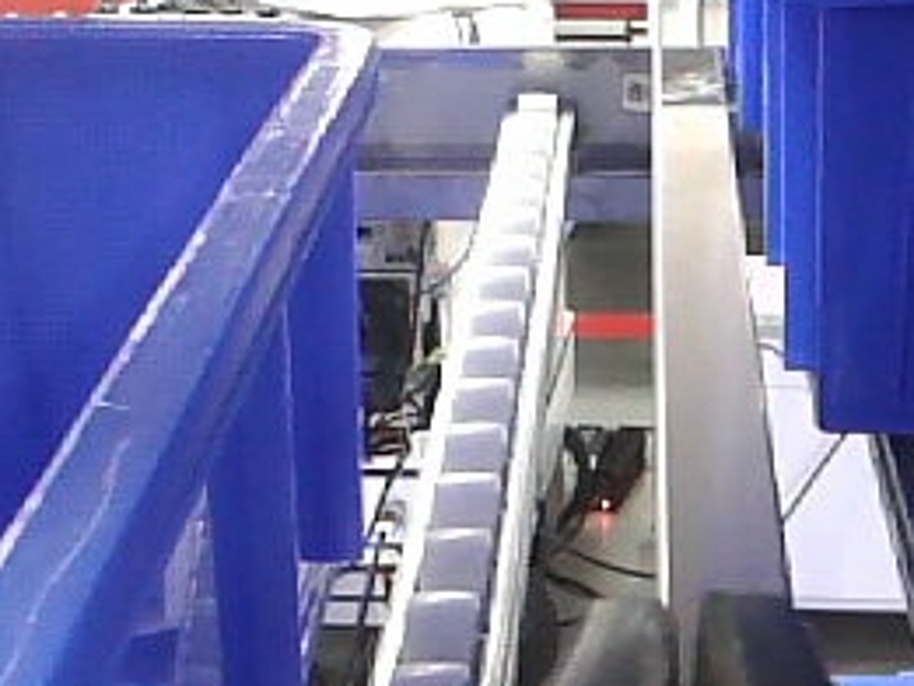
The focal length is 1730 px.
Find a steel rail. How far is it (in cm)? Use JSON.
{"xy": [698, 383], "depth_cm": 61.9}
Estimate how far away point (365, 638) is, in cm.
58.4
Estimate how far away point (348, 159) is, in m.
0.436
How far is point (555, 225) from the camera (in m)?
0.852
